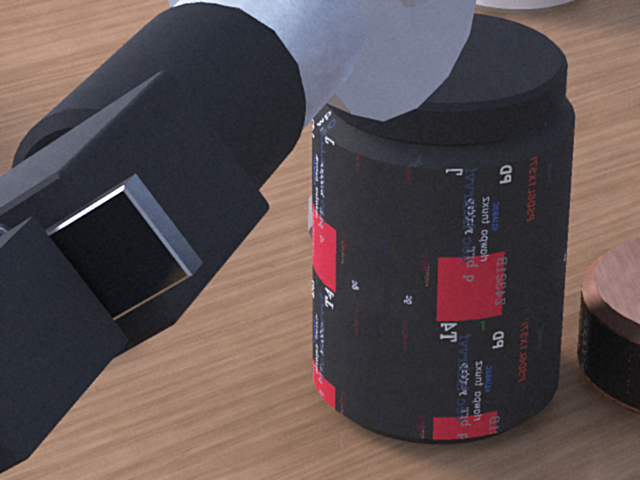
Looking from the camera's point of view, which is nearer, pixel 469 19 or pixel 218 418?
pixel 469 19

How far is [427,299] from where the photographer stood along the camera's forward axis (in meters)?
0.685

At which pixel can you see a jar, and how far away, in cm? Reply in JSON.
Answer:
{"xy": [446, 246], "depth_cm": 67.5}

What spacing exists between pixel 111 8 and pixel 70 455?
395mm

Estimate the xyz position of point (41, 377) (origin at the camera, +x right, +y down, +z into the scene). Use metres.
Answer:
(-0.050, 0.025, 0.385)

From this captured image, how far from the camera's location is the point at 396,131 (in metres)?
0.664

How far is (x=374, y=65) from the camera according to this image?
561 millimetres

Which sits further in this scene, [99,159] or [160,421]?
[160,421]

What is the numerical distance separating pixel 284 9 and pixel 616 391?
0.260m

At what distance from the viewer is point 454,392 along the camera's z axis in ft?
2.298

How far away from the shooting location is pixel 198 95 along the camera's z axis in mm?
476

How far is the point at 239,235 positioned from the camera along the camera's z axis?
1.437ft

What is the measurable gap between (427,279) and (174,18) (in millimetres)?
200

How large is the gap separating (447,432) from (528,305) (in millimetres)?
51

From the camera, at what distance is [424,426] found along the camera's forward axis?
27.84 inches

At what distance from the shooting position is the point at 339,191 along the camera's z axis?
68.5 centimetres

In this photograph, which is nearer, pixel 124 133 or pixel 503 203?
pixel 124 133

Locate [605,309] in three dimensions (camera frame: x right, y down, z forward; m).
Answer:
(0.097, 0.024, 0.729)
